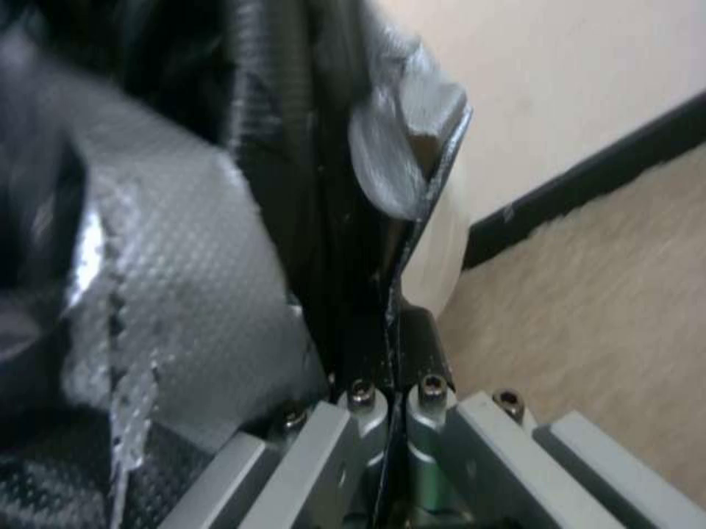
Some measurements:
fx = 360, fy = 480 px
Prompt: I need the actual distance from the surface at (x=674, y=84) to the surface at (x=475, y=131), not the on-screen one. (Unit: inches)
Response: 8.7 inches.

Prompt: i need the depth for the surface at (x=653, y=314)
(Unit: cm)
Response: 34.4 centimetres.

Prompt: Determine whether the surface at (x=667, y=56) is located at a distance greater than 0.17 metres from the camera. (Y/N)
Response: Y.

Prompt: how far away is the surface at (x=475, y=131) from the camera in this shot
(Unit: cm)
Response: 43.2 centimetres.

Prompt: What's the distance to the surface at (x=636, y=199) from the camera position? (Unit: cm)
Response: 41.2 centimetres.

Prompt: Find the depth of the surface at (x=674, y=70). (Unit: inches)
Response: 15.4 inches.

